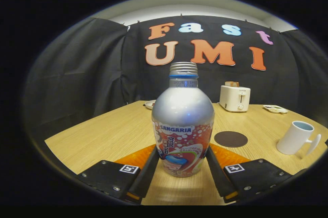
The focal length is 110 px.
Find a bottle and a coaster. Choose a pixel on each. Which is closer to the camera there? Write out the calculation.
Bottle: at (182, 122), depth ≈ 9.7 cm
Coaster: at (230, 139), depth ≈ 26.3 cm
Depths: 9.7 < 26.3
Answer: bottle
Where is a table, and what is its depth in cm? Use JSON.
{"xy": [109, 133], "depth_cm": 28.6}
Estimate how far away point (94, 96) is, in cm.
69.7
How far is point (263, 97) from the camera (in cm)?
66.9
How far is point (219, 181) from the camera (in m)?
0.071
